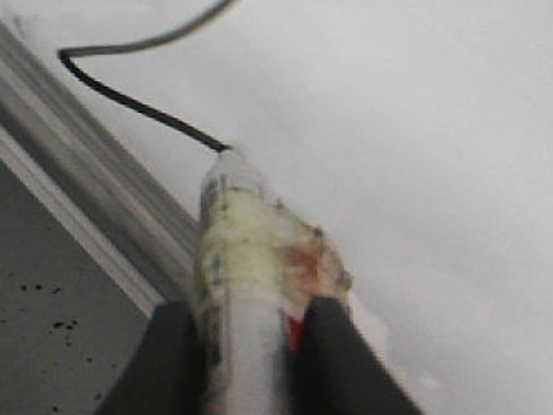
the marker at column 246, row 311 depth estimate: 11 cm
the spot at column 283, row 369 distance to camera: 10 cm
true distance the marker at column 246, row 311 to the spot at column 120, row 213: 12 cm
